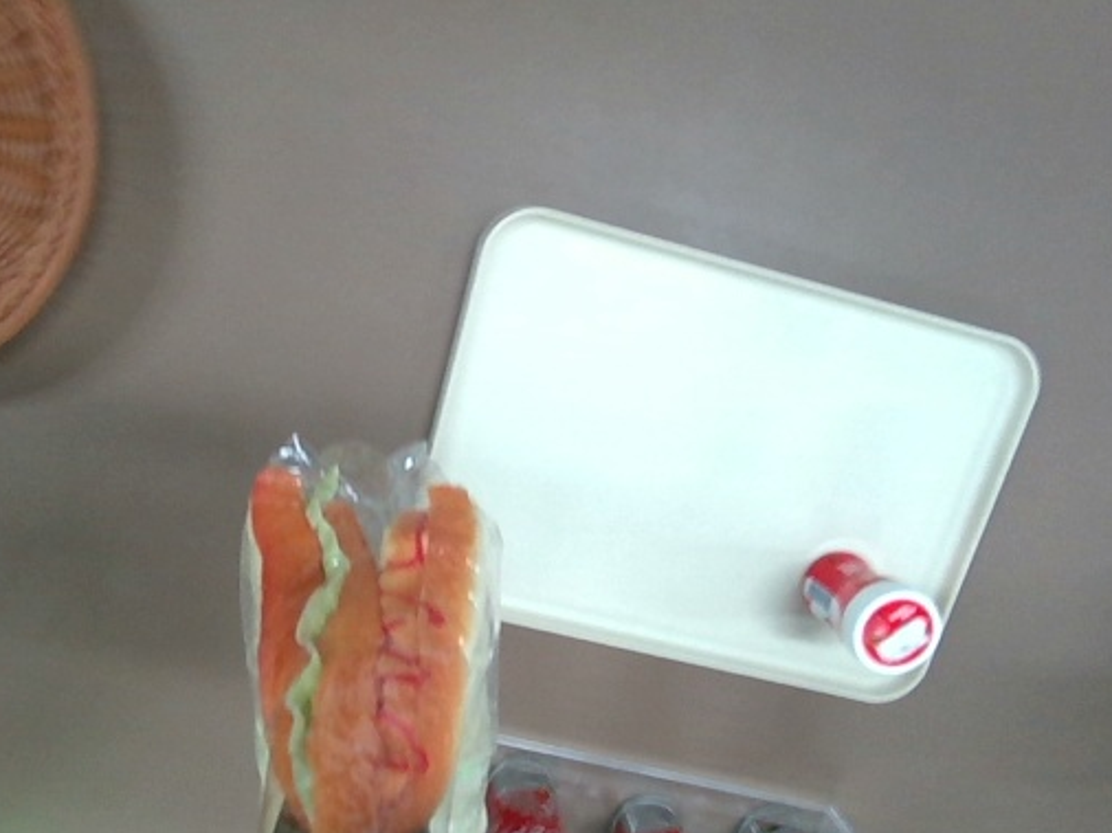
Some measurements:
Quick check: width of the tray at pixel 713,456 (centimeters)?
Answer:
Best guess: 26.8 cm.
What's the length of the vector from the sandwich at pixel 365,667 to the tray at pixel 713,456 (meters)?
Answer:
About 0.451 m apart.
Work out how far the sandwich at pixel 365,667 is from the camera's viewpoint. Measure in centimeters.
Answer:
That's 15.4 cm.
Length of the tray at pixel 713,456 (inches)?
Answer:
It measures roughly 15.1 in.
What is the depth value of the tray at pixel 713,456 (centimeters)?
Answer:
It's about 56.6 cm away.
